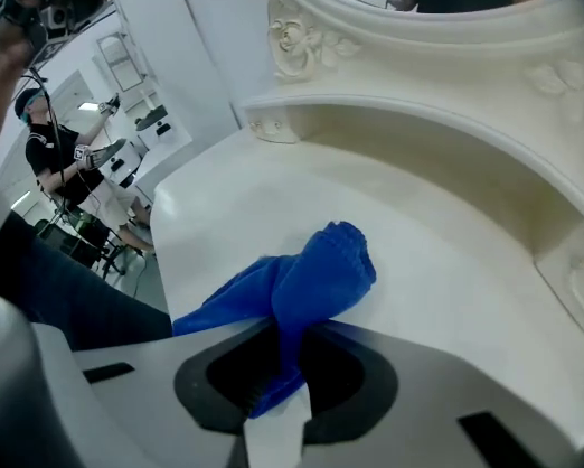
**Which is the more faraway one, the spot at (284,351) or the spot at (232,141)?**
the spot at (232,141)

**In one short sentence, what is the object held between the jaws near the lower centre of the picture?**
It is a bunched blue cloth.

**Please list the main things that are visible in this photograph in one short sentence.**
The photograph shows a blue cloth, a gripper, a white piece of furniture with carved decoration, and a person in the background.

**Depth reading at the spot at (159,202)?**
around 13.1 in

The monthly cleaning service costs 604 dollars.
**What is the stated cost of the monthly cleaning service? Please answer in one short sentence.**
The monthly cleaning service costs 604 dollars.

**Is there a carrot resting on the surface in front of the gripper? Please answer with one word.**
No

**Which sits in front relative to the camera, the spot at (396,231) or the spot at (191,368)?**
the spot at (191,368)

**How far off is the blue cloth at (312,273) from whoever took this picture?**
around 3.9 in

